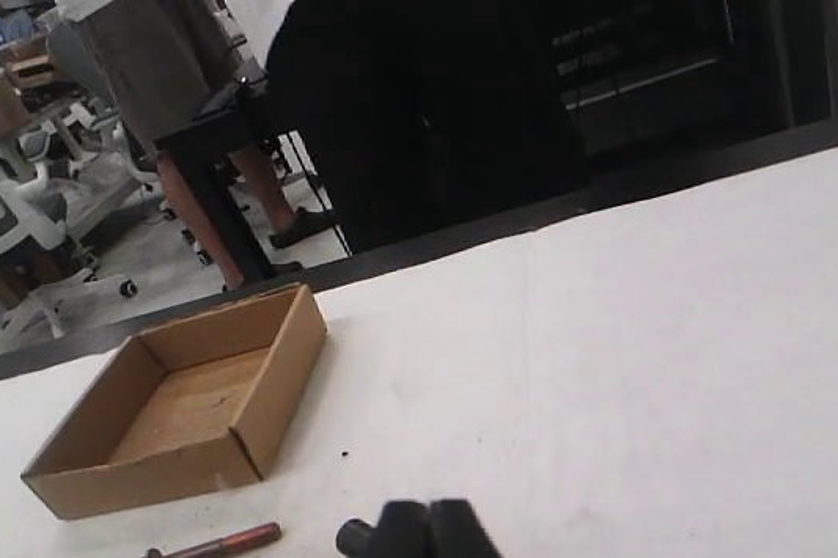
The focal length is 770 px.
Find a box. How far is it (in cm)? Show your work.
Pixel: (139, 480)
Edges: (35, 454), (311, 373)
Apparent size = √((311 - 35)² + (454 - 373)²) = 288 px
Physical size ≈ 17.6 cm
Depth = focal length × physical size / apparent size = 770 × 17.6 / 288 = 47.1 cm
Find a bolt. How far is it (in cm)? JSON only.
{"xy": [208, 552], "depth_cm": 38.7}
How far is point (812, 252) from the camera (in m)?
0.413
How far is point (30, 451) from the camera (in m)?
0.553
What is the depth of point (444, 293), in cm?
52.2
